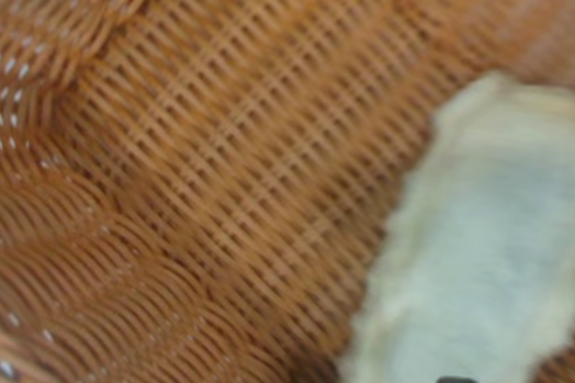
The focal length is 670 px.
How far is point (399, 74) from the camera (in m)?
0.24
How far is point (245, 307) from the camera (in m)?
0.25
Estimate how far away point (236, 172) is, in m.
0.25
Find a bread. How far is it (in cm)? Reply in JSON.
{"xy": [491, 256], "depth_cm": 19.8}
